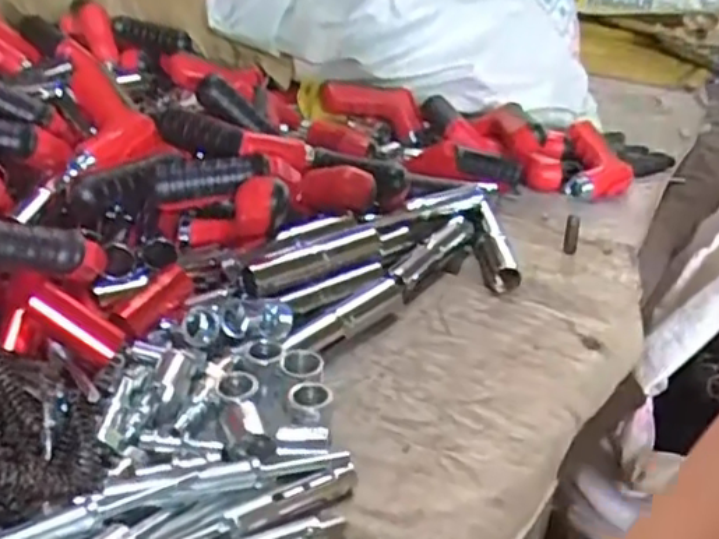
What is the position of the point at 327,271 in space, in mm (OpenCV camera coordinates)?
(-26, 2, 658)

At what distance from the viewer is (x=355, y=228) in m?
0.703

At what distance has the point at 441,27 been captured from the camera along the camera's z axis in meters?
1.001

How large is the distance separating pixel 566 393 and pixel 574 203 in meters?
0.346

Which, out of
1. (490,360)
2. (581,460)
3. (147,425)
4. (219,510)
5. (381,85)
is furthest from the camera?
(381,85)

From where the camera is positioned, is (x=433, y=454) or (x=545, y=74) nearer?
(x=433, y=454)

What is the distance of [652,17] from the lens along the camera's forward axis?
1.549 m

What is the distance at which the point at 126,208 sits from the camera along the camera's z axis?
0.673 m

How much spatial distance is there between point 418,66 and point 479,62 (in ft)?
0.270

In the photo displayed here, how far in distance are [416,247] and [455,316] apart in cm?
8.2

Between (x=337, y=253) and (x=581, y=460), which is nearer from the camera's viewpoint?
(x=337, y=253)

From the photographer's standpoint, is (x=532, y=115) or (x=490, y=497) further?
(x=532, y=115)

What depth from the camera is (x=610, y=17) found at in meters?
1.595

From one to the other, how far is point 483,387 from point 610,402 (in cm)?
9.8

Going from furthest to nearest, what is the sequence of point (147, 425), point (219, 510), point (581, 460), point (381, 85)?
point (381, 85) → point (581, 460) → point (147, 425) → point (219, 510)

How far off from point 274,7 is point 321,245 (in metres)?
0.548

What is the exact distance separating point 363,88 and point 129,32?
34.3cm

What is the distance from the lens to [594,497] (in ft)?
2.605

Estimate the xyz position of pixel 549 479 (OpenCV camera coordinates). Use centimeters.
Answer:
(12.2, 13.5, 51.6)

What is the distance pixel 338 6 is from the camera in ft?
3.426

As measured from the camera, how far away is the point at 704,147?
3.479 ft

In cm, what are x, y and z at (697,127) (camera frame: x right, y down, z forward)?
(46.6, -19.6, 111.5)

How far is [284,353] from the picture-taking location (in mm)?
563
